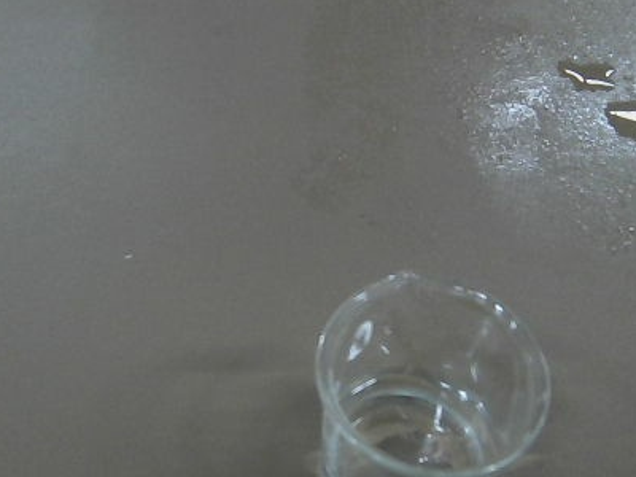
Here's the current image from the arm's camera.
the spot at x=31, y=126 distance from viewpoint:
29.5 cm
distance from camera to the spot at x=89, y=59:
32.3 cm
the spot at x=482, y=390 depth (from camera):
22.5 cm
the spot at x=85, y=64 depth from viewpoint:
32.1 cm
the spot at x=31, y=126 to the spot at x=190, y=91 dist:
6.7 cm
